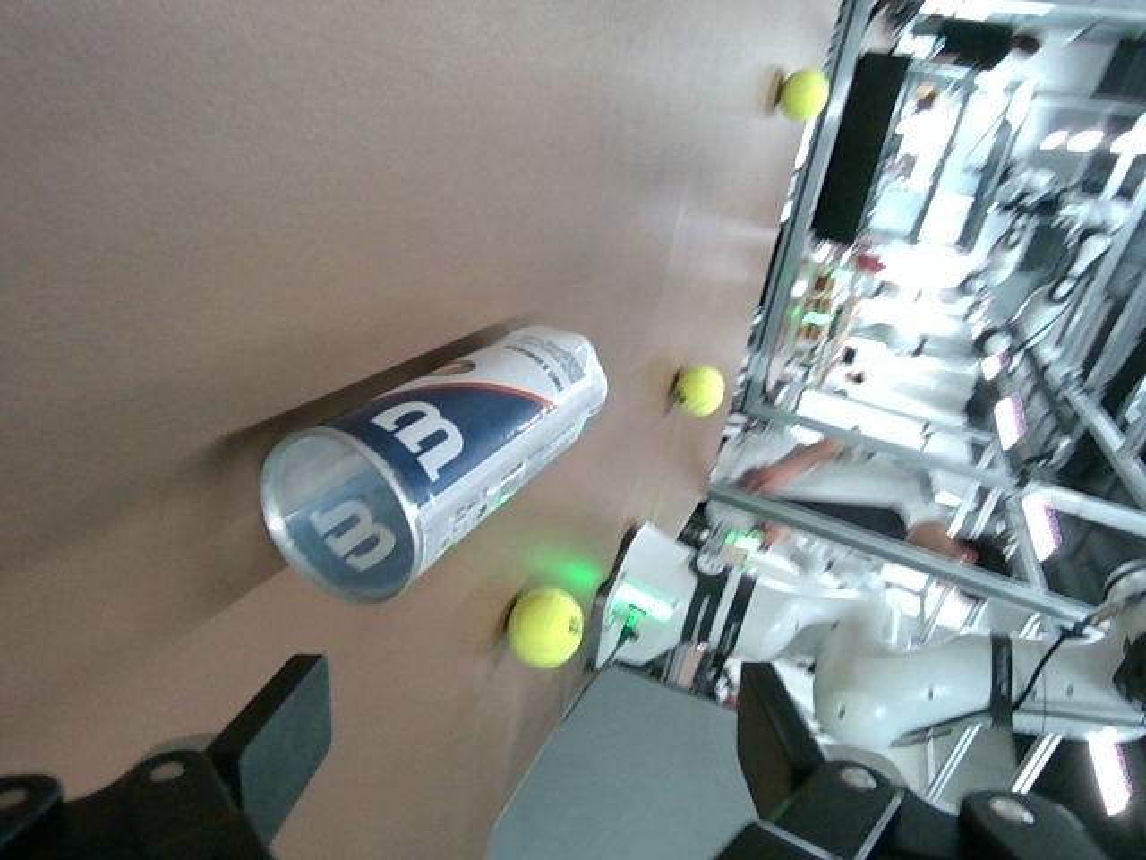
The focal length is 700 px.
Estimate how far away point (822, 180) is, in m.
1.946
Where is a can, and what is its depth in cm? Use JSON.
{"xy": [371, 491], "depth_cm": 26.4}
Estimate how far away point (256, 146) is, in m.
0.227
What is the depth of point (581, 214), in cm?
48.9
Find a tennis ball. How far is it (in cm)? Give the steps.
Position in the image: (806, 90)
Opposite edges: (788, 77), (821, 110)
Size in pixels = sqrt((821 - 788)^2 + (110 - 77)^2) = 47 px
Actual size ≈ 6.7 cm
Distance from the camera = focal length * actual size / size in pixels = 700 * 6.7 / 47 = 99.8 cm
